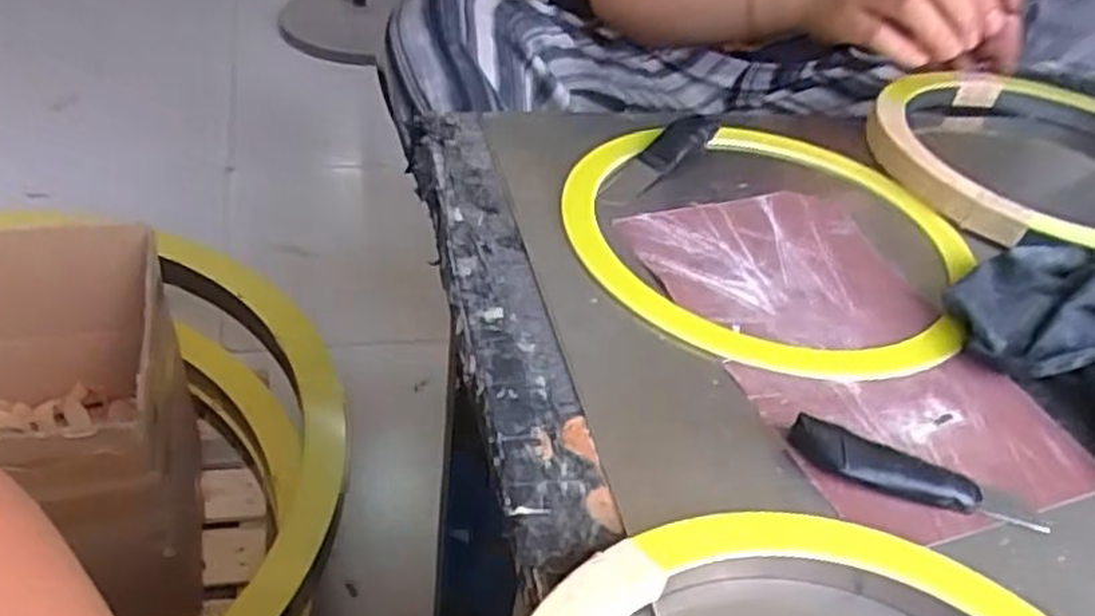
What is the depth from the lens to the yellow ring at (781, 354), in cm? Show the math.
Edge pixels: (562, 184), (973, 267)
Actual size parallel to the image plane ≈ 22.8 cm
Size in pixels = sqrt((973 - 562)^2 + (267 - 184)^2) = 419 px
Focal length ≈ 840 px
Distance from the camera = focal length * actual size / size in pixels = 840 * 22.8 / 419 = 45.7 cm
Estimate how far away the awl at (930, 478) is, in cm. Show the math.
Edge pixels: (788, 432), (1047, 534)
Actual size parallel to the image plane ≈ 11.2 cm
Size in pixels = sqrt((1047 - 788)^2 + (534 - 432)^2) = 278 px
Distance from the camera = focal length * actual size / size in pixels = 840 * 11.2 / 278 = 33.8 cm
